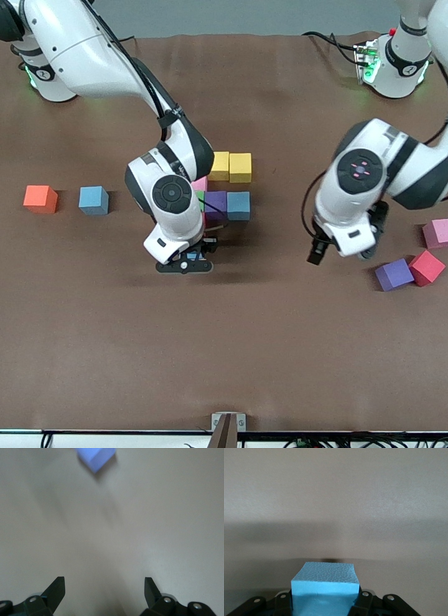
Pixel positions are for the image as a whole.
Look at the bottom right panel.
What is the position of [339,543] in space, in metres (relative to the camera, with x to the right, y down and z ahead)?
(0.004, 0.017, 0.197)

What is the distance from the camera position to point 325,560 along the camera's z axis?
19.9 centimetres

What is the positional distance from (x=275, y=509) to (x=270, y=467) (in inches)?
2.26

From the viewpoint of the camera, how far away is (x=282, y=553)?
0.647 ft

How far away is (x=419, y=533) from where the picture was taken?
195mm

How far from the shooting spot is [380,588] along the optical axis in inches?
8.03

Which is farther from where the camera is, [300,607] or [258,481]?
[258,481]

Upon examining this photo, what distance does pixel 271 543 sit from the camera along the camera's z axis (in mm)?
196

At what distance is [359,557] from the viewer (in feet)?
0.652

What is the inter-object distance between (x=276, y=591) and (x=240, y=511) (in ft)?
0.420

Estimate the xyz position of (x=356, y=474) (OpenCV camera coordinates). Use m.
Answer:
(0.027, -0.081, 0.187)

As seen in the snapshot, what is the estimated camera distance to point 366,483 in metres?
0.188

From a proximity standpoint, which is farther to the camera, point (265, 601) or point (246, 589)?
point (246, 589)

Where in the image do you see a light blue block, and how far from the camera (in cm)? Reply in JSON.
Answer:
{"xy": [324, 586], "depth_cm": 11.0}

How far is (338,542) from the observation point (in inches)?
7.74

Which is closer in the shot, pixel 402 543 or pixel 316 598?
pixel 316 598

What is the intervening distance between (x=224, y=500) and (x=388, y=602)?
23.8cm

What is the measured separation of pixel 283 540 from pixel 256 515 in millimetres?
52
